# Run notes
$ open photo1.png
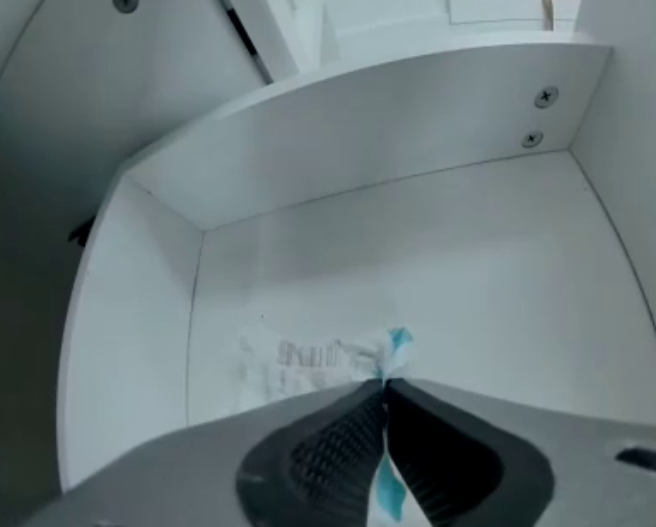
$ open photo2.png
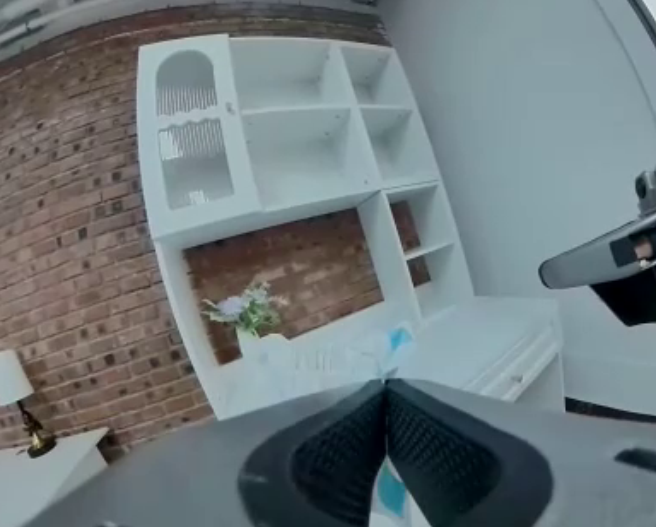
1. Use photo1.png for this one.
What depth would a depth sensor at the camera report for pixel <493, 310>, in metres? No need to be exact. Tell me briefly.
Maybe 0.11 metres.
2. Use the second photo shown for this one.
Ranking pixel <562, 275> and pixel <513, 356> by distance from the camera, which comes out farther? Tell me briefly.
pixel <513, 356>
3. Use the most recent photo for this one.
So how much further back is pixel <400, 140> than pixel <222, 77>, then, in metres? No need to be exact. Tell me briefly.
0.37 metres.
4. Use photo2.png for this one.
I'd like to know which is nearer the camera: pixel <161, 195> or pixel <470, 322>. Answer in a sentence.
It's pixel <161, 195>.
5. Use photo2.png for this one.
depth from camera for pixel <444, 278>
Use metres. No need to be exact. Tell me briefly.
About 1.06 metres.
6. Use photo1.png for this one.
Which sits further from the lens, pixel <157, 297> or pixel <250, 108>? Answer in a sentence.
I think pixel <157, 297>.
